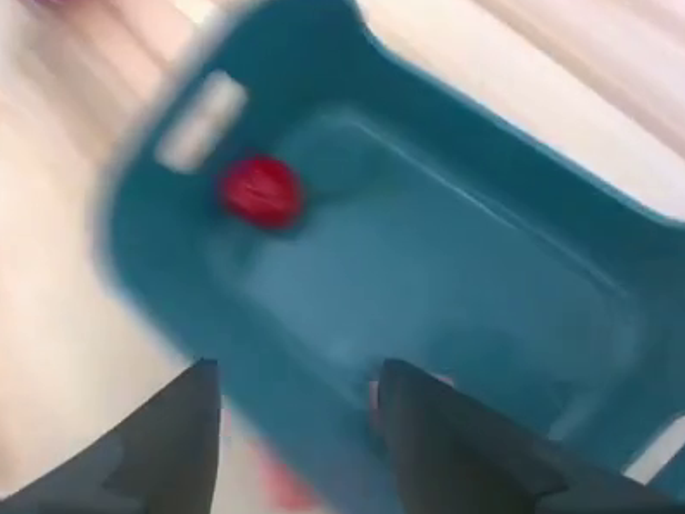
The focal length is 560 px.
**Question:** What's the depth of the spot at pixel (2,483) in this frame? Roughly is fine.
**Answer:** roughly 21 cm

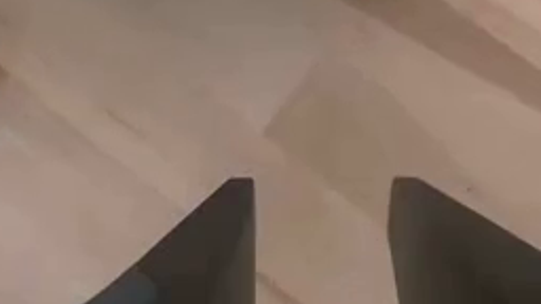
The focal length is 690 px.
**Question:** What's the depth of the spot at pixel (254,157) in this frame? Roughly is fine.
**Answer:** roughly 29 cm

